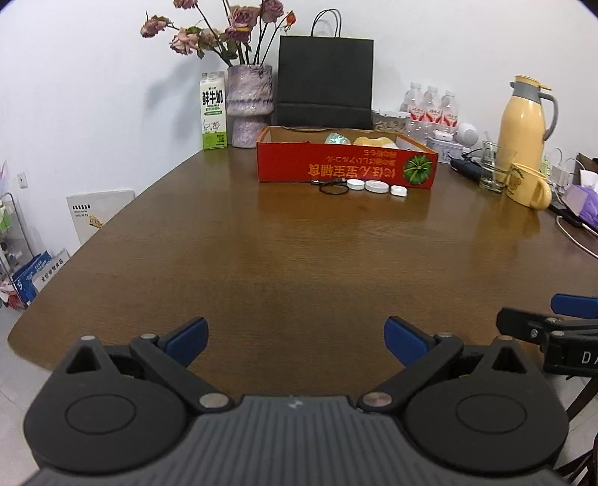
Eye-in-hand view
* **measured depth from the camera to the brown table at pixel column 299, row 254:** 28.8 cm
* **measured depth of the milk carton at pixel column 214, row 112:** 70.2 cm
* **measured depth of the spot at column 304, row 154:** 44.9 cm
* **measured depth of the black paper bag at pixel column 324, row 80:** 63.8 cm
